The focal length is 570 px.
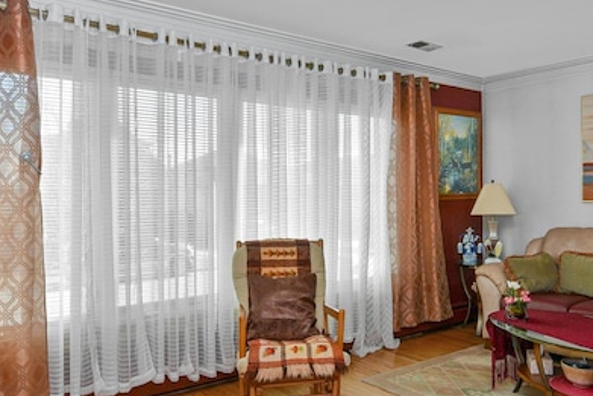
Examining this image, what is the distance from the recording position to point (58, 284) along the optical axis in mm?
3653

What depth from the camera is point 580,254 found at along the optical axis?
487 centimetres

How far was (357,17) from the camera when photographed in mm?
4189

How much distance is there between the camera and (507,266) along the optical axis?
16.1 feet

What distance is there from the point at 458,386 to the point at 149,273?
2353 millimetres

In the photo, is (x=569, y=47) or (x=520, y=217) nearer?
(x=569, y=47)

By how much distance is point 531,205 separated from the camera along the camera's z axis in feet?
19.2

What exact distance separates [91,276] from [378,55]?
3.11 metres

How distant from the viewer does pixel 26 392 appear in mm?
3437

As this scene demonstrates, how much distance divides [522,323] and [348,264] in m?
1.75

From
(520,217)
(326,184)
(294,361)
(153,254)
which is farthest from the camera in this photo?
(520,217)

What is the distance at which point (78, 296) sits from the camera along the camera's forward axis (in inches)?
146

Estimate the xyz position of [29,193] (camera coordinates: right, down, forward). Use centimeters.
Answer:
(-153, -2, 350)

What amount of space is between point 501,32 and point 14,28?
338cm

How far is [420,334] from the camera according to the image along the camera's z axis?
18.2ft

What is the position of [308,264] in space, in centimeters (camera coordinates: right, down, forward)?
(9, 49, 416)

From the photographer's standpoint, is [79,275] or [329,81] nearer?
[79,275]

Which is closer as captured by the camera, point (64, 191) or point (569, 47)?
point (64, 191)

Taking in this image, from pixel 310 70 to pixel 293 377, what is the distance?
2.58m

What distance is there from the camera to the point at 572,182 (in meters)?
5.46

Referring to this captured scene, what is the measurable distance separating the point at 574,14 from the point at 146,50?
3.01 m

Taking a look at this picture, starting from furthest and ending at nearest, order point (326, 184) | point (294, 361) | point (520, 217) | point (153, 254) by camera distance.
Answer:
point (520, 217)
point (326, 184)
point (153, 254)
point (294, 361)

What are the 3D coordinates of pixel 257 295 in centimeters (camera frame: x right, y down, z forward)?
(-26, 66, 391)
